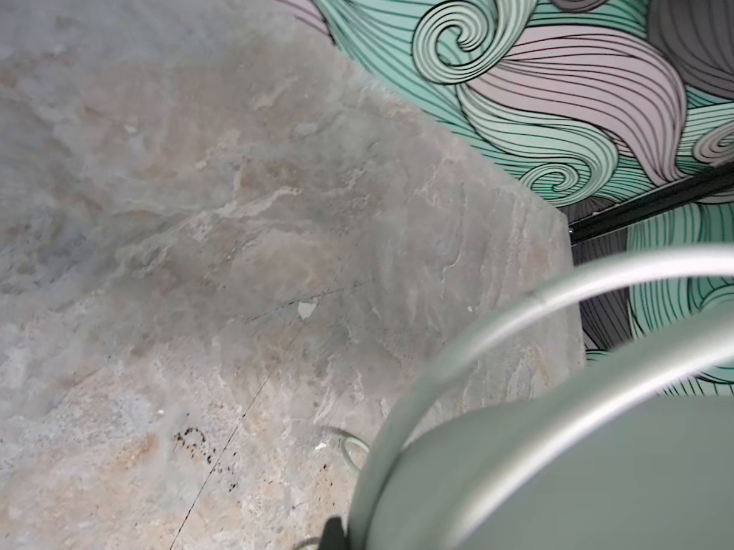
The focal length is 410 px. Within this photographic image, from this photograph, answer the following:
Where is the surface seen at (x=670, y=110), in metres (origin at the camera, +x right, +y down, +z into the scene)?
(0.427, -0.215, 0.611)

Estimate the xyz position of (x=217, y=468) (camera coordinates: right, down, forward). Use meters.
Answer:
(-0.109, 0.132, 0.285)

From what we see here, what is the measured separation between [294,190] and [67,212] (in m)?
0.190

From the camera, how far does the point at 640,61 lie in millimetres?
546

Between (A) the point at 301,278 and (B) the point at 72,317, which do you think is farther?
(A) the point at 301,278

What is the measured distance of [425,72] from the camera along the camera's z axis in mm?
564

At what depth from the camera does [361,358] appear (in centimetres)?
39.8

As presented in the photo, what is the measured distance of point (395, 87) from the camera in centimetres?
56.7

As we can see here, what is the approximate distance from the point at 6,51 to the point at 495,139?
0.594 metres

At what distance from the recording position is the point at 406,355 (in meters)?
0.437

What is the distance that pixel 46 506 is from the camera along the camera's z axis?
0.221 meters

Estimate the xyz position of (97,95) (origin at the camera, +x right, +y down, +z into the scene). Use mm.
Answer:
(-202, -125, 307)

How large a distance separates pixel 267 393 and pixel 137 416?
9.6cm

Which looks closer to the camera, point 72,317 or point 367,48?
point 72,317

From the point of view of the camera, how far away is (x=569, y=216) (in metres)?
0.840

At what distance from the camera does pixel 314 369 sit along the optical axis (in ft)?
1.182

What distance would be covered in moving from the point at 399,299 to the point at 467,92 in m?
0.312

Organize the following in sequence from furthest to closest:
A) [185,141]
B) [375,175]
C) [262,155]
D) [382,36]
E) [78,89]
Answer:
[382,36] > [375,175] > [262,155] > [185,141] > [78,89]

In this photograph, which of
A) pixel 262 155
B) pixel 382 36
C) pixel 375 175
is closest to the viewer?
pixel 262 155

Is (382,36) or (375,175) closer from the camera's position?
(375,175)

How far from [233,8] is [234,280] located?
26.3 centimetres

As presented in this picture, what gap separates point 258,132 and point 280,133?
2.4cm

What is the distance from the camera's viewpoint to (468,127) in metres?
0.639
